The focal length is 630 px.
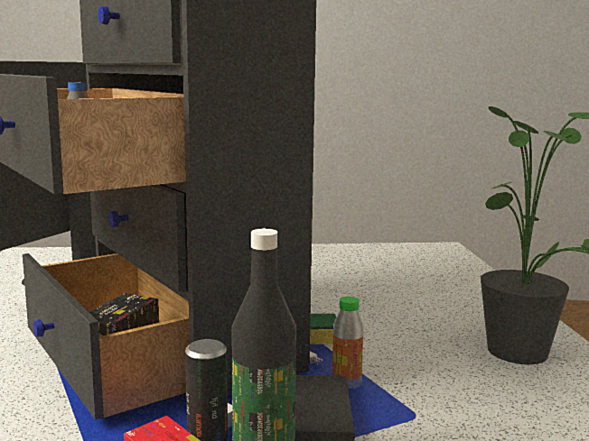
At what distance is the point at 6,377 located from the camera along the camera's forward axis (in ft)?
3.288

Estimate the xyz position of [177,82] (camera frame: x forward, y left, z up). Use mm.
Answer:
(1235, 230, 272)

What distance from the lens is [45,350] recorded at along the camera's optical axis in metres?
1.056

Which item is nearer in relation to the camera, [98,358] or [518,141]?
[98,358]

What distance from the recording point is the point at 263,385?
72.7cm

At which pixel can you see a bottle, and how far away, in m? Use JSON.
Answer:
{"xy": [264, 369], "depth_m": 0.722}

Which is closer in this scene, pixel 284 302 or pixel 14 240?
pixel 284 302

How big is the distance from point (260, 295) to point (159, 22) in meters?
0.396

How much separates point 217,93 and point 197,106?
0.035 metres

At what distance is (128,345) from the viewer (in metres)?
0.868

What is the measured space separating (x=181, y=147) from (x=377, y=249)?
3.232ft

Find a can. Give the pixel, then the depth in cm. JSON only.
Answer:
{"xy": [207, 391], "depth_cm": 80.1}

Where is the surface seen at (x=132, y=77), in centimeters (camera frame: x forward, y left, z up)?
(117.9, 30.6, 27.1)

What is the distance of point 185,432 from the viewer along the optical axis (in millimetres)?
810

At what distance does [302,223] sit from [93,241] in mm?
686

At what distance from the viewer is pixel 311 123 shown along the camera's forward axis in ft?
3.101

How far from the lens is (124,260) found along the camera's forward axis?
122.7cm

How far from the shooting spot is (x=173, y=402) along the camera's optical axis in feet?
3.076

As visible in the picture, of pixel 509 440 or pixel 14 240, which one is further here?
pixel 14 240
